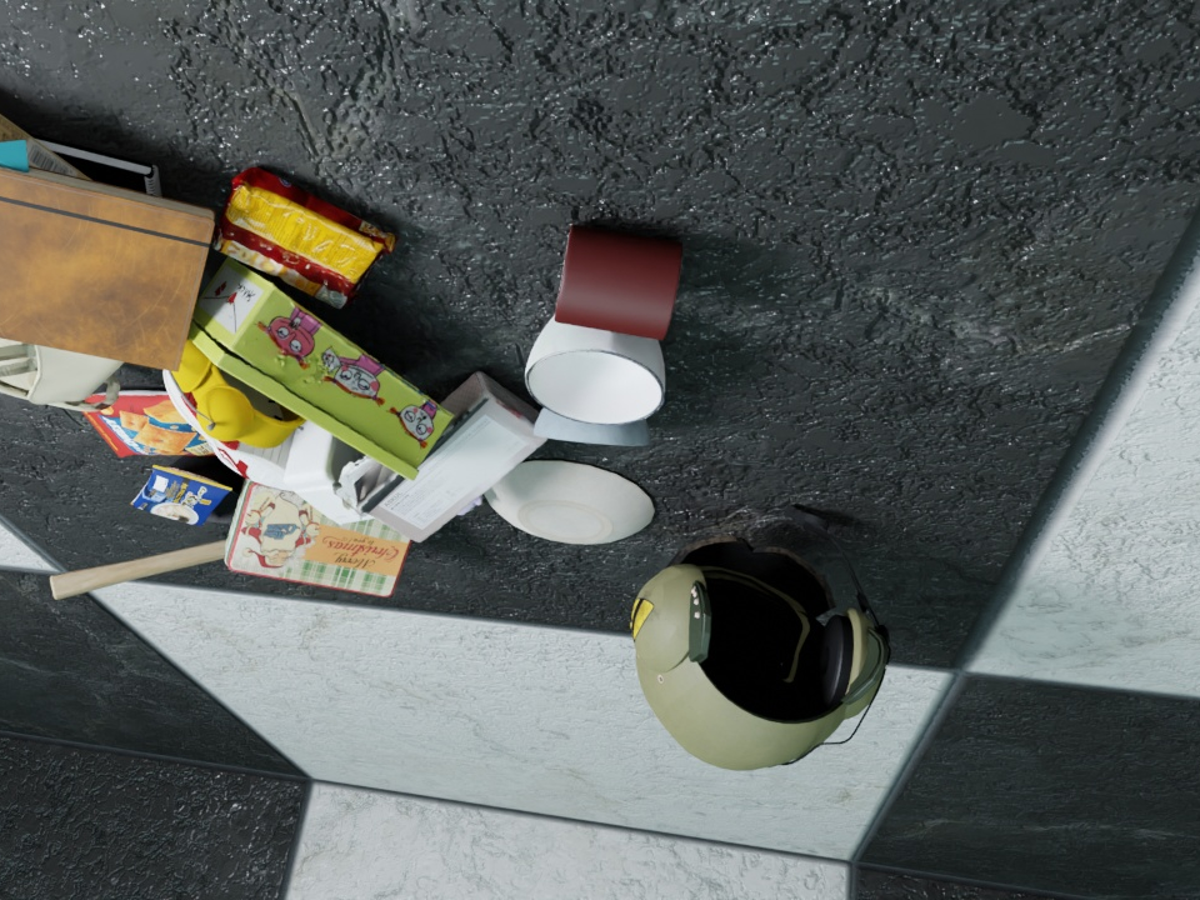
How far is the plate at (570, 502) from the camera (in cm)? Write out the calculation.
Opposite edges: (486, 493), (653, 518)
Actual size ≈ 18.6 cm
Size in the image = √((653 − 486)² + (518 − 493)²) = 169 px
Focal length ≈ 1150 px
Depth = focal length × actual size / size in the image = 1150 × 18.6 / 169 = 126.6 cm
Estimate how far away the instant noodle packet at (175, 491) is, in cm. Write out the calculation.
Opposite edges: (131, 504), (232, 490)
Actual size ≈ 11.5 cm
Size in the image = √((232 − 131)² + (504 − 490)²) = 102 px
Depth = focal length × actual size / size in the image = 1150 × 11.5 / 102 = 129.7 cm
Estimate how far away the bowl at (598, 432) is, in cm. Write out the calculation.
Opposite edges: (534, 423), (649, 437)
Actual size ≈ 10.5 cm
Size in the image = √((649 − 534)² + (437 − 423)²) = 116 px
Depth = focal length × actual size / size in the image = 1150 × 10.5 / 116 = 104.1 cm
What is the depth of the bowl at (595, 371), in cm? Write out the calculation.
Opposite edges: (524, 371), (665, 371)
Actual size ≈ 11.7 cm
Size in the image = 665 − 524 = 141 px
Depth = focal length × actual size / size in the image = 1150 × 11.7 / 141 = 95.4 cm
